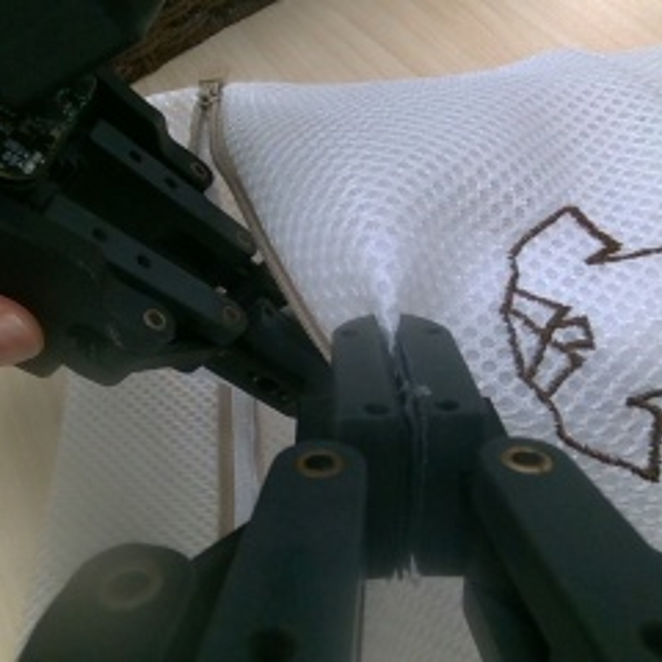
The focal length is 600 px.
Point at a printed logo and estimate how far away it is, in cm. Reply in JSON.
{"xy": [635, 324], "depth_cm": 16.5}
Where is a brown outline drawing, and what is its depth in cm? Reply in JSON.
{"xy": [608, 255], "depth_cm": 17.3}
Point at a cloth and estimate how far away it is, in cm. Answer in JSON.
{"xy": [635, 213], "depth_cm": 17.9}
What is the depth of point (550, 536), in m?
0.060
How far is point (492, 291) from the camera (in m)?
0.164
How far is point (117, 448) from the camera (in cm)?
22.6
